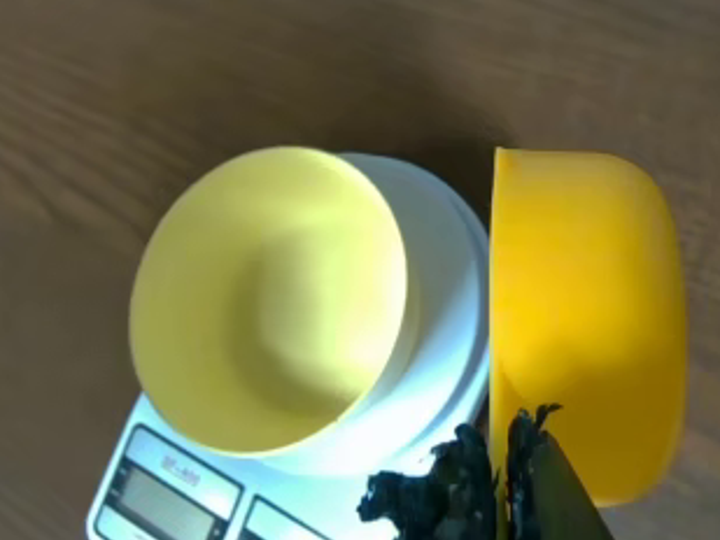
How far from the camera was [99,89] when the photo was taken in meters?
0.482

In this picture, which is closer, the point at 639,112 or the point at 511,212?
the point at 511,212

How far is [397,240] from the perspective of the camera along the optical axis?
276 mm

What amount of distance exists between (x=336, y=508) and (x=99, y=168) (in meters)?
0.252

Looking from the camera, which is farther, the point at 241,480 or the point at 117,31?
the point at 117,31

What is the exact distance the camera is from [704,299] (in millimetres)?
306

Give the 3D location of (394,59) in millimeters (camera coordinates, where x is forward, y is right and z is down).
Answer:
(401, 20, -113)

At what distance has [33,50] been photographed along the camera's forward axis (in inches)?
20.27

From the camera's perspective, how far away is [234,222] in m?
0.338

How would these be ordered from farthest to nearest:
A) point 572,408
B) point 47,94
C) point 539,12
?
point 47,94, point 539,12, point 572,408

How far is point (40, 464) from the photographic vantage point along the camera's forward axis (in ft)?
1.401

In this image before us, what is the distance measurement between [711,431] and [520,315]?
227mm

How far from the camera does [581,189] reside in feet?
0.389

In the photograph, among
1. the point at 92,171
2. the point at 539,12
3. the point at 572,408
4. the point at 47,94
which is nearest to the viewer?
the point at 572,408

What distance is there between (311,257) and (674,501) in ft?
0.599

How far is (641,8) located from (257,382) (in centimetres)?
25.3

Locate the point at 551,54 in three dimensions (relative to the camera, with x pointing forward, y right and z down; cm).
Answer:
(36.4, 9.6, -10.8)

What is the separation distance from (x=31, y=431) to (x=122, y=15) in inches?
9.94

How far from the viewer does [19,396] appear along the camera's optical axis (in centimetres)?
44.4

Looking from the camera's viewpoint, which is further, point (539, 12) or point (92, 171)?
point (92, 171)

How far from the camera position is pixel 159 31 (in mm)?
475

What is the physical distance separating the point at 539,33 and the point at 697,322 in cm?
16.5

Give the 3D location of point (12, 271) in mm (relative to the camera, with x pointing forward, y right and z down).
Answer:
(470, -196, 0)
